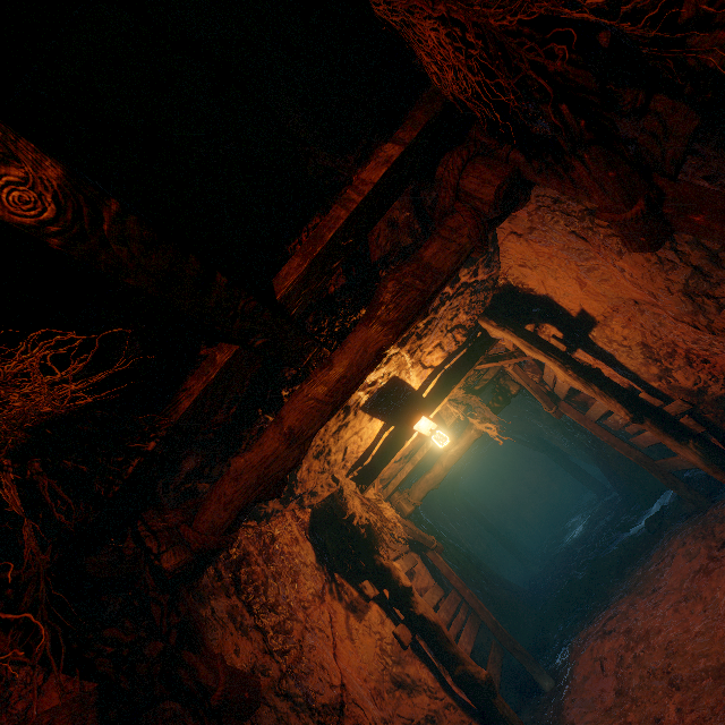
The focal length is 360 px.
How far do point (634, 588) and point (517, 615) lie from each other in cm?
387

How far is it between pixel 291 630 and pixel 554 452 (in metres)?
14.2

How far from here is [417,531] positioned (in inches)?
296

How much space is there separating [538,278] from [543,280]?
0.07 metres

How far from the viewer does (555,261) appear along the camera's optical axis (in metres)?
4.60

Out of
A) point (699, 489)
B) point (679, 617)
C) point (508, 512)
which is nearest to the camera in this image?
point (679, 617)

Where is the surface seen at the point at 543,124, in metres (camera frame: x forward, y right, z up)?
(2.93, 1.46, 1.93)

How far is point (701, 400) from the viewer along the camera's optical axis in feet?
14.2

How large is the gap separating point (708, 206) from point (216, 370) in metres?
3.00

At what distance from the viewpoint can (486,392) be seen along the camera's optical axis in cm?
1034

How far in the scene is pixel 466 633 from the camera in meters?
6.25

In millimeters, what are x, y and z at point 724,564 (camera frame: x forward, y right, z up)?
(4812, 4805, -2684)

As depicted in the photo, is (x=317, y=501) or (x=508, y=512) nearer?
(x=317, y=501)

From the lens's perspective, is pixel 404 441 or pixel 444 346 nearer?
pixel 444 346

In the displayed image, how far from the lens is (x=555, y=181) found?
2416mm

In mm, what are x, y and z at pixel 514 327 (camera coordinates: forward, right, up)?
(5719, 2404, 545)

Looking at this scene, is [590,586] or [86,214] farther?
[590,586]

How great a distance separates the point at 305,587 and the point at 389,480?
3671 mm

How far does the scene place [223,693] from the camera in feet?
7.21

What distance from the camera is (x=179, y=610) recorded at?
2.62m

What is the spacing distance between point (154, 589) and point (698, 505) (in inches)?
323

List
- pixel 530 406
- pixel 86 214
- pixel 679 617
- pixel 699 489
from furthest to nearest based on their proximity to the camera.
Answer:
pixel 530 406, pixel 699 489, pixel 679 617, pixel 86 214

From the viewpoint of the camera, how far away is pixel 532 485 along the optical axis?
19.5m
